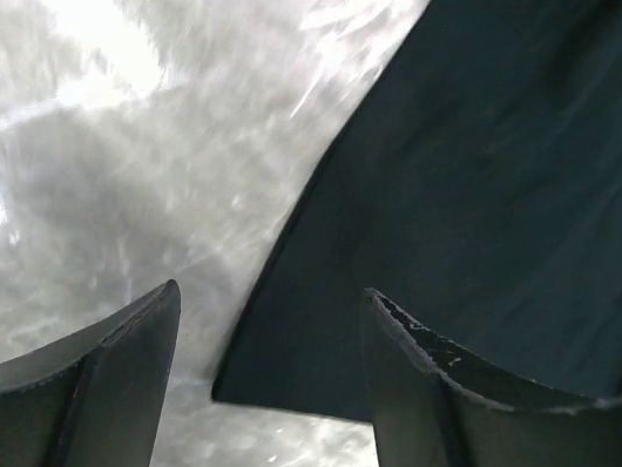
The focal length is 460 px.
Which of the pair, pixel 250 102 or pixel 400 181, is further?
pixel 400 181

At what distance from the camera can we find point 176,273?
17.5 centimetres

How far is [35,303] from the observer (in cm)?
15.4

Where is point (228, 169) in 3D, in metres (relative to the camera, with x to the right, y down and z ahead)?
(-0.032, -0.024, 0.175)

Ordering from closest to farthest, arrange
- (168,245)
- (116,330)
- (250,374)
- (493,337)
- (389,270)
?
(116,330), (168,245), (250,374), (389,270), (493,337)

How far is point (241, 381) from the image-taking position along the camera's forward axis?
0.198m

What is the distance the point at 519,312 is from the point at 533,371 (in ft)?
0.150

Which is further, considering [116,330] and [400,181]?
[400,181]

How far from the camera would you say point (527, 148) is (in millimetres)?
237

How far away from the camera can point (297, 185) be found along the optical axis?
7.48 inches

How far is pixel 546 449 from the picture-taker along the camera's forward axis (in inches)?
1.90

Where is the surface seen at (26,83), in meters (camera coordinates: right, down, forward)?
(-0.088, -0.047, 0.138)

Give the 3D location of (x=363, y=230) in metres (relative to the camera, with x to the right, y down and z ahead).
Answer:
(0.023, -0.001, 0.208)

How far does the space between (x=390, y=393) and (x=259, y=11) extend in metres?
0.137

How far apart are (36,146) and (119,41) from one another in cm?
4.3

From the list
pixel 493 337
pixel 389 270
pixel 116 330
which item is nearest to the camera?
pixel 116 330

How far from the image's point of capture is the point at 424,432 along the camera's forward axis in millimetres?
80

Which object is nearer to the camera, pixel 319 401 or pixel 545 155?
pixel 319 401

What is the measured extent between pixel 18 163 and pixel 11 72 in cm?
2.8

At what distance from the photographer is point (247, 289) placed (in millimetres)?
190

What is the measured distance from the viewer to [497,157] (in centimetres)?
23.2

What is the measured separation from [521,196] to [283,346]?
0.479ft

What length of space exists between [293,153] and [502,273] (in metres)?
0.140
